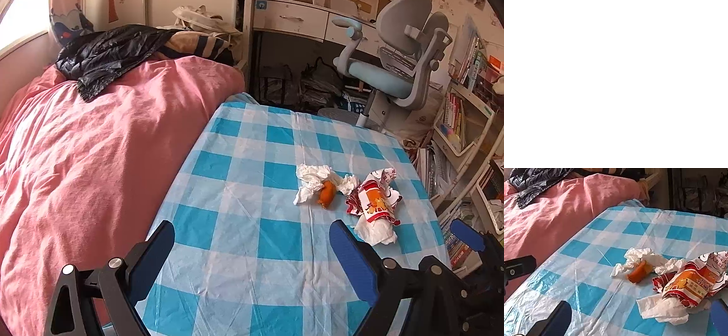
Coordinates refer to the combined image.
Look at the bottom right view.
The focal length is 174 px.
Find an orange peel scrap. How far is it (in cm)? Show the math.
Pixel: (639, 274)
Endpoints: (630, 281), (649, 263)
Span in the image = √((649 - 630)² + (281 - 263)²) = 26 px
True span ≈ 4.4 cm
Depth = focal length × true span / span in the image = 174 × 4.4 / 26 = 29.4 cm
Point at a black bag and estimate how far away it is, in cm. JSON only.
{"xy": [542, 175], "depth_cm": 70.5}
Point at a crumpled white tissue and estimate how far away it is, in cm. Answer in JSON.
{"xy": [638, 258], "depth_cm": 30.2}
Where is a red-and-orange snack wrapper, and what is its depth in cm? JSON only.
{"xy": [693, 282], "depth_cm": 22.9}
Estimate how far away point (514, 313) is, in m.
0.236
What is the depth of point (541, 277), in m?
0.311
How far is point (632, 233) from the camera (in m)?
0.403
